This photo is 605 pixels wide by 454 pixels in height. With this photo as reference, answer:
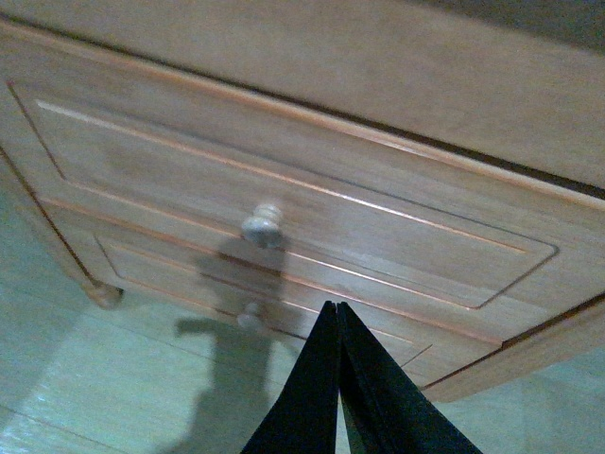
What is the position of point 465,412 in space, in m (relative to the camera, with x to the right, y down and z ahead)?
(0.221, 0.246, 0.506)

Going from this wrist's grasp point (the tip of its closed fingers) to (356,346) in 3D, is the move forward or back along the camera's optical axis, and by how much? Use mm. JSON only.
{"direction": "back", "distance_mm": 21}

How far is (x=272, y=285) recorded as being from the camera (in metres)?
0.30

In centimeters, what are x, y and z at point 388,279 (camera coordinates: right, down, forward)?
(5.7, 3.2, 25.1)

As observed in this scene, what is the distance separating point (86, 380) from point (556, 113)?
21.43 inches

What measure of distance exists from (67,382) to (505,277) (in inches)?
19.95

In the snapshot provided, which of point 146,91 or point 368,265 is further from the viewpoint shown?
point 368,265

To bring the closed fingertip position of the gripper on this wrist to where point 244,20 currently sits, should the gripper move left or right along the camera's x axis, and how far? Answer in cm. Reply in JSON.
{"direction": "left", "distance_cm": 3.0}

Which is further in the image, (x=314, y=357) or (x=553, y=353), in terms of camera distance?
(x=553, y=353)

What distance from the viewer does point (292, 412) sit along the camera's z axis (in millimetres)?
62

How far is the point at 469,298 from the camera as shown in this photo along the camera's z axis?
0.24 m

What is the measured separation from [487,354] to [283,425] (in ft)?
0.97

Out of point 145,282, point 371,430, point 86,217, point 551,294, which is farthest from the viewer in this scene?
point 145,282

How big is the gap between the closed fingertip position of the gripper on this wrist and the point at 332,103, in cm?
9.7

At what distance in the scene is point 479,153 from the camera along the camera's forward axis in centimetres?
16.2

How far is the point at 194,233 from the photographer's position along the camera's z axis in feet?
0.88

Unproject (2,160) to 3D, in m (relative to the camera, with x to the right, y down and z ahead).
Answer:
(-0.208, -0.049, 0.259)

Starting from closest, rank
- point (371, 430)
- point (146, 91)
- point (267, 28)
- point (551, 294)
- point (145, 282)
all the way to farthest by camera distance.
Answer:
point (371, 430) < point (267, 28) < point (146, 91) < point (551, 294) < point (145, 282)

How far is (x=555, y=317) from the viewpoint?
0.24 m

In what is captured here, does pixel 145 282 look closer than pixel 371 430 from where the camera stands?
No

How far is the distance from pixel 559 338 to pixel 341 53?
23.5cm

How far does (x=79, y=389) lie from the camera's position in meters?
0.46

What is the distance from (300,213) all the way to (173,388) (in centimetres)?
37.1

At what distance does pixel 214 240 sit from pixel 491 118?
19.2 cm

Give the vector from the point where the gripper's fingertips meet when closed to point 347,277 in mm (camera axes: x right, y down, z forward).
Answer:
(23, 10, 163)

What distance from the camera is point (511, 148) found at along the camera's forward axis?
0.15 metres

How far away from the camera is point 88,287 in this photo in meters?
0.44
